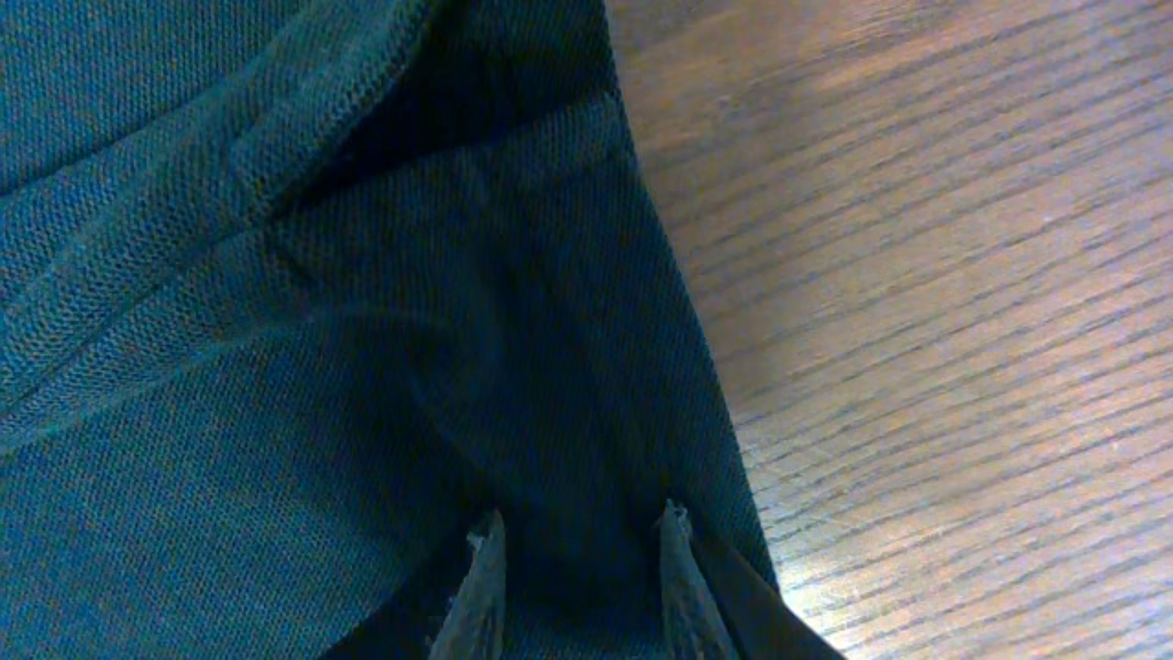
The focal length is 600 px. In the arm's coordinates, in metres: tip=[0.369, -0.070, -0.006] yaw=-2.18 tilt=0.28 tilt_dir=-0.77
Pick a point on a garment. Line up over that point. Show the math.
Garment: at (352, 340)
Spot straight below the gripper: (579, 539)
Offset right in the picture ~ -0.034 m
Offset up in the picture ~ 0.033 m
Picture right, in the arm's axes = (cos(yaw), sin(yaw)) = (cos(-2.18), sin(-2.18)) = (-0.572, -0.820)
Picture up, in the arm's axes = (-sin(yaw), cos(yaw)) = (0.820, -0.572)
Move = offset right * picture right + offset up * picture up = -0.034 * (-0.572, -0.820) + 0.033 * (0.820, -0.572) = (0.047, 0.009) m
Goal = tip + move = (0.369, -0.070) + (0.047, 0.009) = (0.416, -0.061) m
Length of the move = sqrt(0.047**2 + 0.009**2) = 0.048 m
Lined up to begin with (within 0.02 m)? 0.048 >= 0.02, so no
